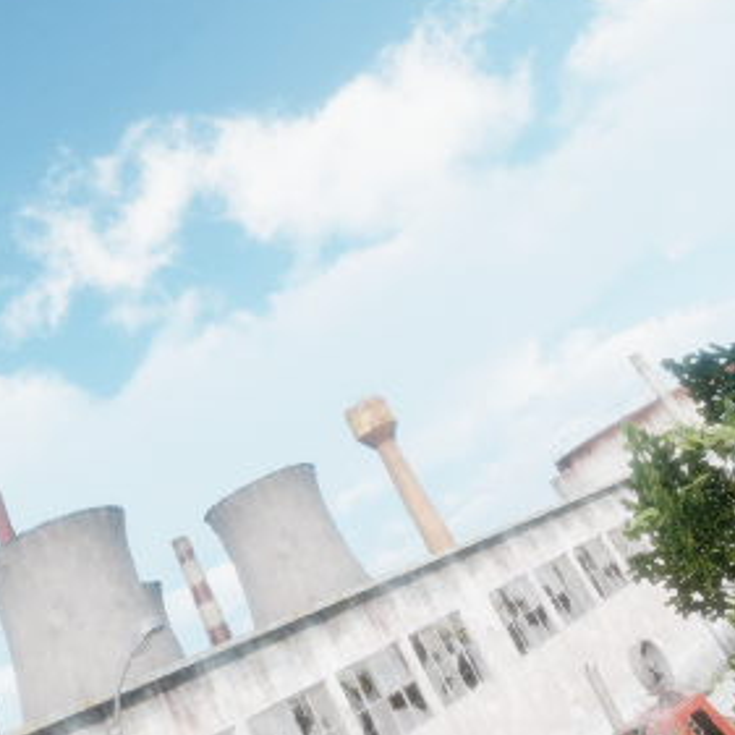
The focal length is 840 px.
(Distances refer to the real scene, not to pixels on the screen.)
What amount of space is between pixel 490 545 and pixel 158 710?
61.3ft

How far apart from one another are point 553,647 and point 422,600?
7.30m

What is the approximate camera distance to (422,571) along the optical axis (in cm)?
3351

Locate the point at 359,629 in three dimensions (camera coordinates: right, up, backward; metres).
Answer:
(-0.65, -8.83, -29.41)

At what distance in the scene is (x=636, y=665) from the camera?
131 ft

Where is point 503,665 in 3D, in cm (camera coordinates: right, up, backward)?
(461, -1117, -3378)

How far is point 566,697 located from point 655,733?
32.0 ft

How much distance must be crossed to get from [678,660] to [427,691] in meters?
18.0

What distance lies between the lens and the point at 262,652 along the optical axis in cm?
2593

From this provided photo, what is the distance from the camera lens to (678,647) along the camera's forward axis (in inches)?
1728

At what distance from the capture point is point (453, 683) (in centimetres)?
5576

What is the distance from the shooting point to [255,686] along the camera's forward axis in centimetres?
2506

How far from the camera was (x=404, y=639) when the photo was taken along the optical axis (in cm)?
3069

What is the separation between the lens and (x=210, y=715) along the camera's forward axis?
77.0 ft

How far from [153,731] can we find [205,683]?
2.22 meters

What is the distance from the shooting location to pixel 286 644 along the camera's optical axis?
26.8 meters

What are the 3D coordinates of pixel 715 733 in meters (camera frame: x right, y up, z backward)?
(9.77, -10.72, -27.71)
